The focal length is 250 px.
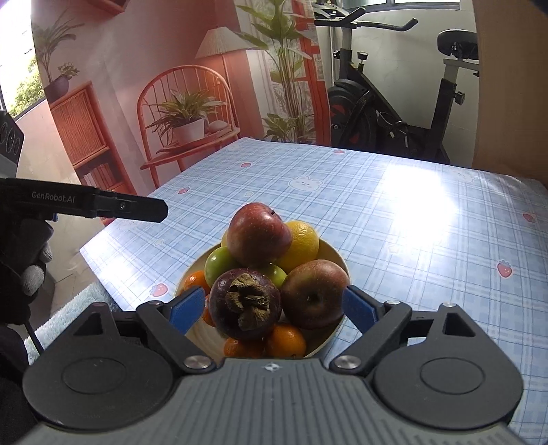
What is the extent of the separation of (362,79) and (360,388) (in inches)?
52.17

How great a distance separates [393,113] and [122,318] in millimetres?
1227

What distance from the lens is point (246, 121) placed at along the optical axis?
3.578 ft

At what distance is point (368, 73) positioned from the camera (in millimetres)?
1254

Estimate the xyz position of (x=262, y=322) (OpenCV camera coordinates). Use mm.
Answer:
(-7, 74, 185)

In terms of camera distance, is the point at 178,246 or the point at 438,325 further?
the point at 178,246

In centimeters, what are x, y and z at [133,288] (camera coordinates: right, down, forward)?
(-20.5, 9.3, 33.6)

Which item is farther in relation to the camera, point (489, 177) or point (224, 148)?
point (224, 148)

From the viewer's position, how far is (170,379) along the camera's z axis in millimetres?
49

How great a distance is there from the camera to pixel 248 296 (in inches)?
7.30

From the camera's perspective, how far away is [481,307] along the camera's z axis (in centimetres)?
19.8

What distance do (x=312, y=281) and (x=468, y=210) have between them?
0.304m

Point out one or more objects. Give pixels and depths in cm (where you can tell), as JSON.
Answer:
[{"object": "orange-yellow citrus", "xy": [303, 245], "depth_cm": 28.0}, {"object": "dark purple mangosteen", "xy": [245, 304], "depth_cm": 18.3}, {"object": "bowl", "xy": [330, 255]}, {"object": "red apple", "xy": [259, 234], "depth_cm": 23.7}]

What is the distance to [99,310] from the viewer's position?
0.237ft

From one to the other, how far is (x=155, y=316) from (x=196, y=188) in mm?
516

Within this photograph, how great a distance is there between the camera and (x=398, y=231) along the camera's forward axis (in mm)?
324

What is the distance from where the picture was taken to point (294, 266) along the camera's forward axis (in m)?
0.277

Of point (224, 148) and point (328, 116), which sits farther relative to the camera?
point (328, 116)
